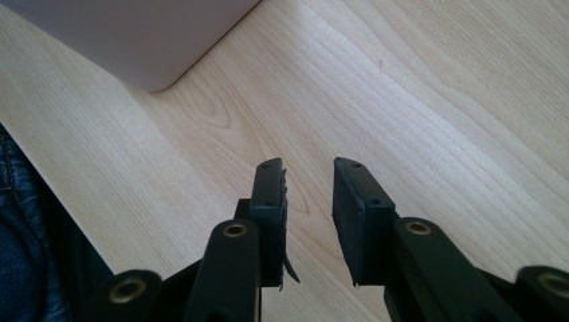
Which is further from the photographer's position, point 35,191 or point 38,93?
point 35,191

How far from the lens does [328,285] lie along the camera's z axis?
0.575 feet

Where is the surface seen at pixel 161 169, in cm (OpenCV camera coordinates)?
(-8.0, 0.6, 19.1)

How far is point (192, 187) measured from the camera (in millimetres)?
188

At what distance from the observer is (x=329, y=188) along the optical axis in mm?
183

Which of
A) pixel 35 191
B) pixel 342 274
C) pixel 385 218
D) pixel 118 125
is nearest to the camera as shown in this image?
pixel 385 218

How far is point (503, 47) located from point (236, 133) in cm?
18.3

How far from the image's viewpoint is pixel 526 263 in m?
0.17

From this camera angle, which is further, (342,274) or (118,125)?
(118,125)

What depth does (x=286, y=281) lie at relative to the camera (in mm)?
177

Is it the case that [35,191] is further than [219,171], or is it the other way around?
[35,191]

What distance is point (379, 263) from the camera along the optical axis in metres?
0.08

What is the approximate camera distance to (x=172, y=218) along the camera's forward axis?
186 millimetres

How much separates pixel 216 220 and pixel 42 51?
0.582ft

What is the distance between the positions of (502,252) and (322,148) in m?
0.12

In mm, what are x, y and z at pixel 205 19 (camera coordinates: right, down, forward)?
(-46, -84, 172)

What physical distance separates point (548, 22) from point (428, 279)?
229mm

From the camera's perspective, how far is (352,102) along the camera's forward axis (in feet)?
0.62

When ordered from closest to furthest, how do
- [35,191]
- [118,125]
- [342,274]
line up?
1. [342,274]
2. [118,125]
3. [35,191]

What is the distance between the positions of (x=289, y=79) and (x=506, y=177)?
149 mm

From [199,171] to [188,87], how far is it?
57 millimetres

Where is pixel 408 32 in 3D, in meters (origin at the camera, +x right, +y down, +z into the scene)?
(0.083, -0.085, 0.193)

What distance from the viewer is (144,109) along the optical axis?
0.647 feet
